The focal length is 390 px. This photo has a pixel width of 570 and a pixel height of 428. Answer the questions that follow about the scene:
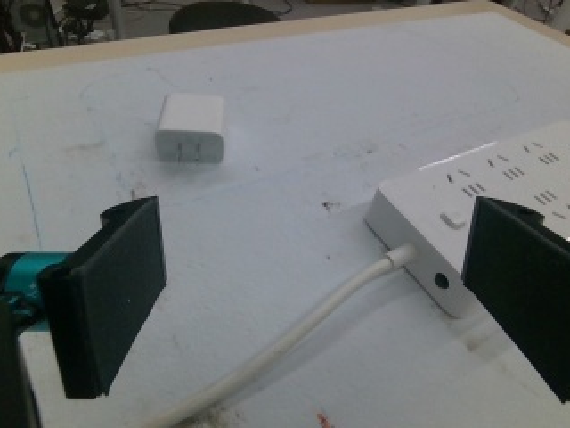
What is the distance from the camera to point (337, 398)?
0.178m

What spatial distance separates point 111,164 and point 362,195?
0.176m

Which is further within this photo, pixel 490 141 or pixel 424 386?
pixel 490 141

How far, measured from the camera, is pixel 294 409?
172mm

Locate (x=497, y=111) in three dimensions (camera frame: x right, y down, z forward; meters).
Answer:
(0.211, -0.101, 0.383)

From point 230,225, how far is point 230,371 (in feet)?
0.296

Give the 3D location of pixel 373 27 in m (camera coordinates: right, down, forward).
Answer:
(0.113, -0.239, 0.496)

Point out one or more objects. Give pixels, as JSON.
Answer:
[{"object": "white cable", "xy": [294, 343]}]

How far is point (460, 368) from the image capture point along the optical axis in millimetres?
195

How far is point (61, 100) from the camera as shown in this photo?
31.0 cm

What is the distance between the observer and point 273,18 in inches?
41.15

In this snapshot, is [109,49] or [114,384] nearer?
[114,384]

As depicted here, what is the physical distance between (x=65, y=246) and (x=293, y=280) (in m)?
0.130

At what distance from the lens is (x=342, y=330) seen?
20.1cm

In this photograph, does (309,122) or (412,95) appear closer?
(309,122)

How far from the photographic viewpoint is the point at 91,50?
1.217 feet

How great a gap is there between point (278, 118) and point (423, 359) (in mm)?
216

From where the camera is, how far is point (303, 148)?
302mm
